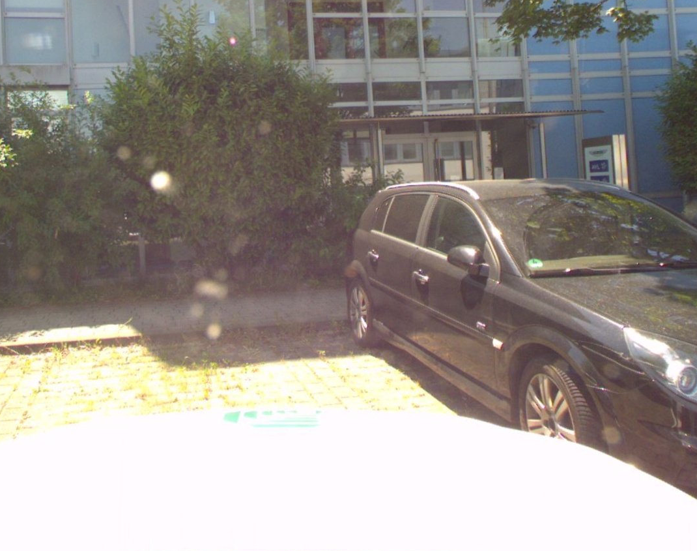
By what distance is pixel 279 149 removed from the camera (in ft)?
27.6

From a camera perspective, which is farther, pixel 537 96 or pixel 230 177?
pixel 537 96

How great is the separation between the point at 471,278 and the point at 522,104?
11352 mm

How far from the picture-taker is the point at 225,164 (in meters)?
8.13

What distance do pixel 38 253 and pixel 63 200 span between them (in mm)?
716

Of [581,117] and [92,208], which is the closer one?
[92,208]

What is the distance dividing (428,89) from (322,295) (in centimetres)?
798

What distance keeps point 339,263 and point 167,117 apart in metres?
3.41

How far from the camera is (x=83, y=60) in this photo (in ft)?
38.2

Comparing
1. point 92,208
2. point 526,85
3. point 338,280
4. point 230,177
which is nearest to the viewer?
point 92,208

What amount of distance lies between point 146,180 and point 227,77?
1.78 m

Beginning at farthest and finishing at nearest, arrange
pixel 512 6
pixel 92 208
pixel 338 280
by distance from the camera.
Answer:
1. pixel 338 280
2. pixel 92 208
3. pixel 512 6

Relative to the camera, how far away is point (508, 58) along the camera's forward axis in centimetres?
1384

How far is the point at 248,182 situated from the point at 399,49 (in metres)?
11.3

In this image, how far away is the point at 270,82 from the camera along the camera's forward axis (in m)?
8.47

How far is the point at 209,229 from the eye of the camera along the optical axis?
8367mm

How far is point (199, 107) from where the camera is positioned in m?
7.80

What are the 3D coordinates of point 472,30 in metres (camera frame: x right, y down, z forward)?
(2.63, -5.21, 13.44)

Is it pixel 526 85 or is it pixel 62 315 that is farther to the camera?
pixel 526 85

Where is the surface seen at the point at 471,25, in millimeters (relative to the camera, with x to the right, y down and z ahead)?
(2628, -5310, 13435)

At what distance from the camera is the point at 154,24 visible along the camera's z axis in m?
8.18

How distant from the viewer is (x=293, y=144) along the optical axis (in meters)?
8.51

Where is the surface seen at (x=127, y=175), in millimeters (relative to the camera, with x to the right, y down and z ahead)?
(-3005, -1303, 8150)
